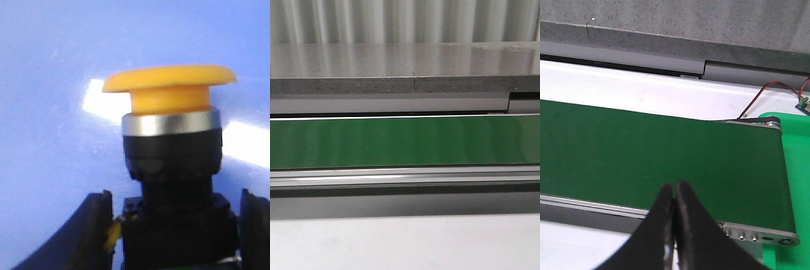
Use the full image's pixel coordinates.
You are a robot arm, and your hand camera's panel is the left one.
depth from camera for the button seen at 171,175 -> 10.7 centimetres
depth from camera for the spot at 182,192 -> 11.0 centimetres
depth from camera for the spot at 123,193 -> 17.7 centimetres
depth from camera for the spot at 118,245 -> 17.2 centimetres
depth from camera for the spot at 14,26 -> 18.1 centimetres
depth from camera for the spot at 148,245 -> 11.1 centimetres
